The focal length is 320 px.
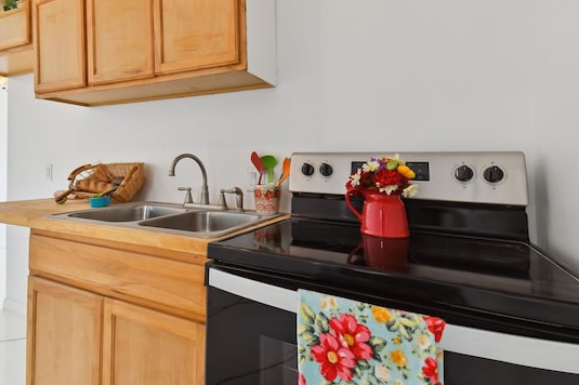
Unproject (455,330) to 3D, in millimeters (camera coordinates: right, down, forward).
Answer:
(275, 230, 565)

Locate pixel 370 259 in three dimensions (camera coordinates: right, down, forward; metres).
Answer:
(0.18, 0.15, 0.75)

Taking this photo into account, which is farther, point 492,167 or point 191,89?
point 191,89

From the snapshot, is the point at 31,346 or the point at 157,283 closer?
the point at 157,283

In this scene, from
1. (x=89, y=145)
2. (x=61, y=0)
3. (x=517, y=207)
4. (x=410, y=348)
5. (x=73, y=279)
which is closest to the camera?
(x=410, y=348)

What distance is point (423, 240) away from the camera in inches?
38.2

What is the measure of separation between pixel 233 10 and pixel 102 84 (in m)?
0.74

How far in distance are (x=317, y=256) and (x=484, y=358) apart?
13.5 inches

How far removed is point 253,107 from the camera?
149 centimetres

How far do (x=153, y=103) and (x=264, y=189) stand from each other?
891 mm

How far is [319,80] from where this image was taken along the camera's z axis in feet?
4.46

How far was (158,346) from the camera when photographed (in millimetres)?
993

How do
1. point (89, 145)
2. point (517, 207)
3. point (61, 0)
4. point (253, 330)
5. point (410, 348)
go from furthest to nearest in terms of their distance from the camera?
1. point (89, 145)
2. point (61, 0)
3. point (517, 207)
4. point (253, 330)
5. point (410, 348)

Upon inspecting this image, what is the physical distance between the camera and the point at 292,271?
0.73 m

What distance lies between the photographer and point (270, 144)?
1463 millimetres

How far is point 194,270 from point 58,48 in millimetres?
1424

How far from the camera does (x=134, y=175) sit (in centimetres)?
166

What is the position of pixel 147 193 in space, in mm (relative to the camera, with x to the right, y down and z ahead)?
(-798, 2, 1769)

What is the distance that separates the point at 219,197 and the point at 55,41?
114 centimetres

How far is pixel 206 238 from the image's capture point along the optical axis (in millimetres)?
916

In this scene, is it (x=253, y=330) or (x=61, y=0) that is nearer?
(x=253, y=330)

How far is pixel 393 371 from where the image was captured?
22.9 inches

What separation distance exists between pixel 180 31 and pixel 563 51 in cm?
129
